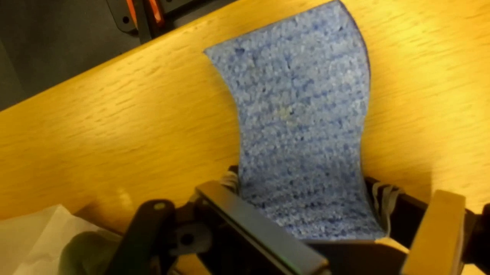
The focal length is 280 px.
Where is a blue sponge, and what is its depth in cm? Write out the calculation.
Location: (302, 99)
Edges: (240, 147), (365, 117)
Size in the image = sqrt((365 - 240)^2 + (147 - 117)^2) = 129 px
Real size ≈ 6.1 cm
Distance = focal length * real size / size in the image = 280 * 6.1 / 129 = 13.2 cm
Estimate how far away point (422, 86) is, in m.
0.143
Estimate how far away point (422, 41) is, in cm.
14.0
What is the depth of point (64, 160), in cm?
17.9
